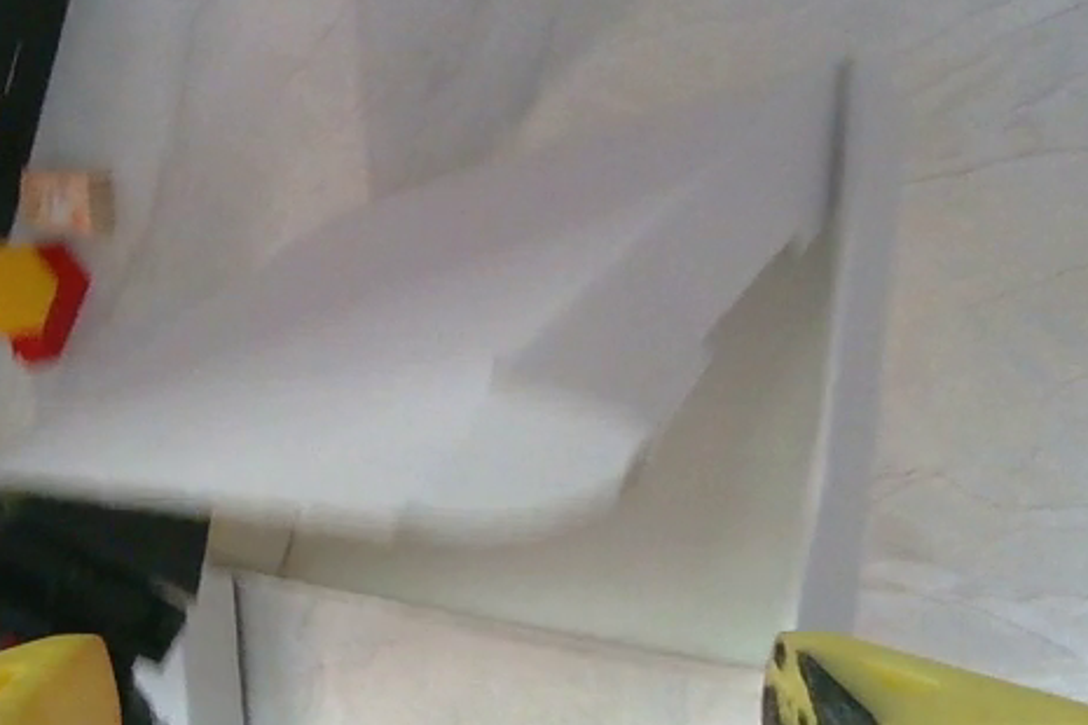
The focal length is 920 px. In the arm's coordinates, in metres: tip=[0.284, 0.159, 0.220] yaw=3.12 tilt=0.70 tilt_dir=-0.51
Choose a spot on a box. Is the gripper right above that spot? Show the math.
Box: at (621, 356)
Where the gripper would land: (876, 362)
Offset right in the image: about -0.007 m
Offset up in the image: about 0.025 m
Image right, in the arm's axes = (cos(yaw), sin(yaw)) = (cos(3.12), sin(3.12)) = (-1.000, 0.022)
Image up, in the arm's axes = (-sin(yaw), cos(yaw)) = (-0.022, -1.000)
Move = offset right * image right + offset up * image up = -0.007 * (-1.000, 0.022) + 0.025 * (-0.022, -1.000) = (0.006, -0.025) m
Goal = tip + move = (0.284, 0.159) + (0.006, -0.025) = (0.290, 0.134) m
Distance to move = sqrt(0.006^2 + (-0.025)^2) = 0.026 m
Lined up (within 0.02 m)? 0.026 >= 0.02, so no
